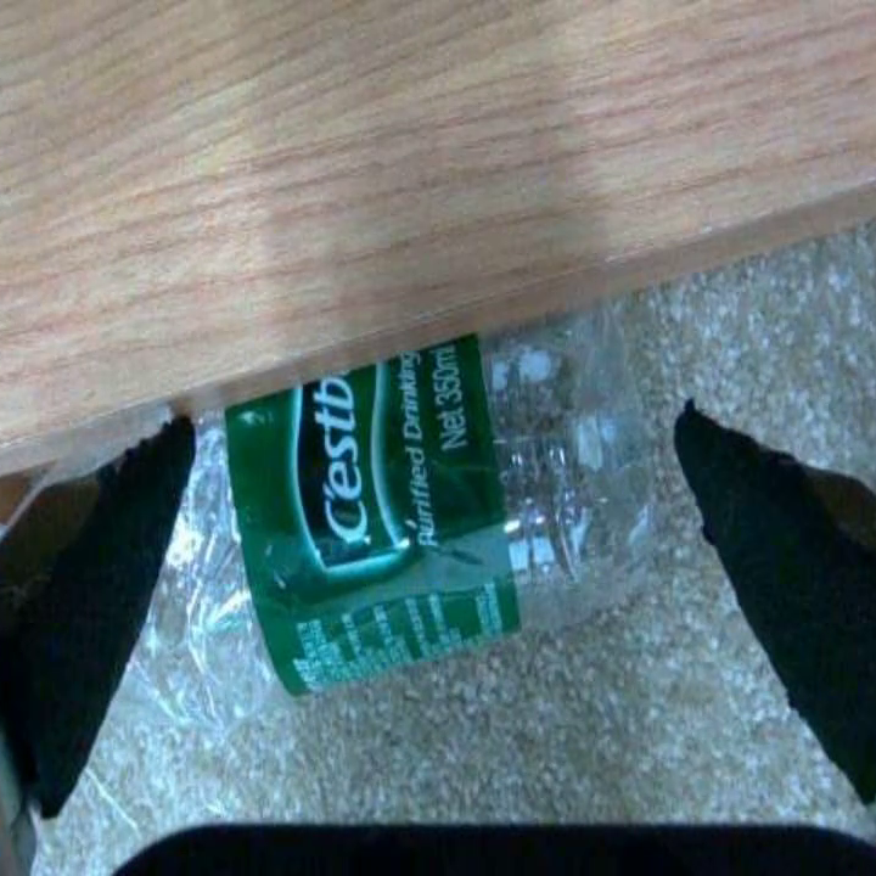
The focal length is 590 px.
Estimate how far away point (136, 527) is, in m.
0.102
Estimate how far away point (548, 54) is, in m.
0.109
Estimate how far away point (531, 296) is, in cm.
10.8
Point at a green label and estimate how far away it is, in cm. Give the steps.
Position in the image: (368, 497)
Endpoints: (244, 551), (501, 485)
Size in the image = √((501 - 244)² + (551 - 485)²) = 265 px
Real size ≈ 5.2 cm
Distance from the camera = focal length × real size / size in the image = 590 × 5.2 / 265 = 11.6 cm
